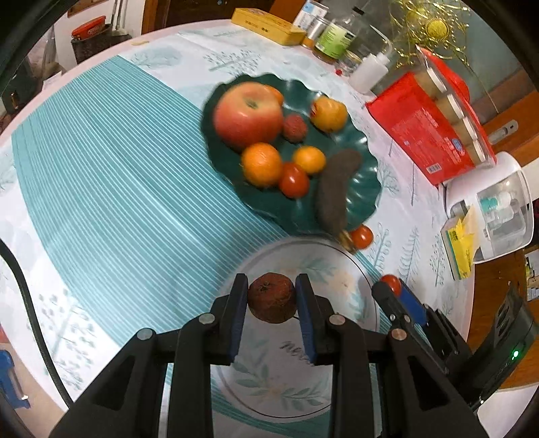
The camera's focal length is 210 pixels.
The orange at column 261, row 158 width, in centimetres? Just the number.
3.5
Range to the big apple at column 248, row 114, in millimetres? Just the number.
161
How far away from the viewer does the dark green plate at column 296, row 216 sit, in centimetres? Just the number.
19.4
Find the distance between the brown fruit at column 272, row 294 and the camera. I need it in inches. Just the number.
4.1
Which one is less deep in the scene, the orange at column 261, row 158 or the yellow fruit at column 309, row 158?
orange
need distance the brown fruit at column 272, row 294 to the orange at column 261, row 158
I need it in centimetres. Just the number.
11.2
